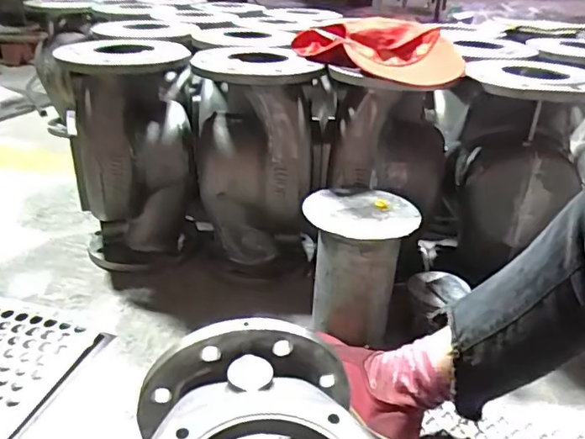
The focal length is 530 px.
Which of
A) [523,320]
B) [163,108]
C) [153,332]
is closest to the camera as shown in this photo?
[523,320]

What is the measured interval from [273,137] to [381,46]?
0.224m

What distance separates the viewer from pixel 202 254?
94.5 cm

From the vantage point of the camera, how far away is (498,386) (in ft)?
1.862

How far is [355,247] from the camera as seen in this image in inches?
27.00

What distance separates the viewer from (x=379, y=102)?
78.5 centimetres

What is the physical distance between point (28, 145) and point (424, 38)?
1.348 meters

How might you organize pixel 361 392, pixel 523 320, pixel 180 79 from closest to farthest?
pixel 523 320, pixel 361 392, pixel 180 79

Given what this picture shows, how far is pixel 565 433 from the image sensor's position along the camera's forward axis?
2.174 feet

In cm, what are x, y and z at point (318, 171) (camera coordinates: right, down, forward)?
(4.1, -7.8, 85.1)

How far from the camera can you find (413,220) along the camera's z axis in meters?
0.695

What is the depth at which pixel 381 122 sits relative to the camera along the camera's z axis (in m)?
0.796

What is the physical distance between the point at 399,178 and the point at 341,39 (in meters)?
0.230

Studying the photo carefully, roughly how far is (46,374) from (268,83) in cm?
49.3

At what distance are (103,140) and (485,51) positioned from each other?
25.99 inches

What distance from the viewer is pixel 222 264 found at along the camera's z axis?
930 millimetres

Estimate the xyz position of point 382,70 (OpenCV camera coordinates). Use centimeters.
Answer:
(13.1, -21.6, 76.7)

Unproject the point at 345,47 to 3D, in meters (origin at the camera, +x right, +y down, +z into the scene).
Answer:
(0.078, -0.256, 0.788)

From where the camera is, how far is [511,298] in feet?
1.699

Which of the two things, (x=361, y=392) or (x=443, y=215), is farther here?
(x=443, y=215)

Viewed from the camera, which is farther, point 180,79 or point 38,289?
point 180,79

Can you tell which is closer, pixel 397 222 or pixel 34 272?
pixel 397 222

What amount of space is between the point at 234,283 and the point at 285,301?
0.306 ft
